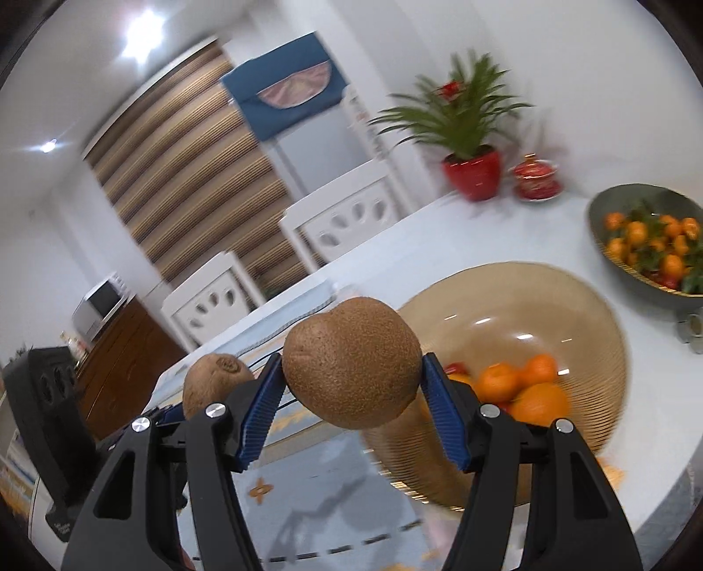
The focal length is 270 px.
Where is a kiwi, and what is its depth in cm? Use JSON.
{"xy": [352, 361], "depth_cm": 9.9}
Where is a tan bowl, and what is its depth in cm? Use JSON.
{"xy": [585, 308], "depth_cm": 19.8}
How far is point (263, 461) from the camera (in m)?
0.30
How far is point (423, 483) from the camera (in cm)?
18.0
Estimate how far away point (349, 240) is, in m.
0.79
